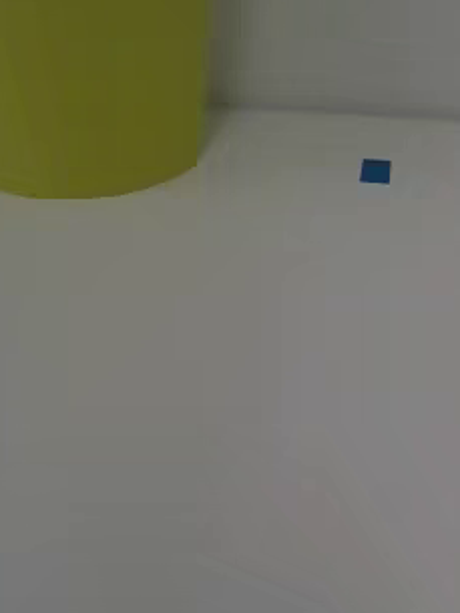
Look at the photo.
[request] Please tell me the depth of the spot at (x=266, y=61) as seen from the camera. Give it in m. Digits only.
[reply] 0.61
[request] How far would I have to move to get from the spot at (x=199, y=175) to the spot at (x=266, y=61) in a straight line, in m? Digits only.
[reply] 0.14
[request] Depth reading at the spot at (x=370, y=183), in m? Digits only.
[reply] 0.51
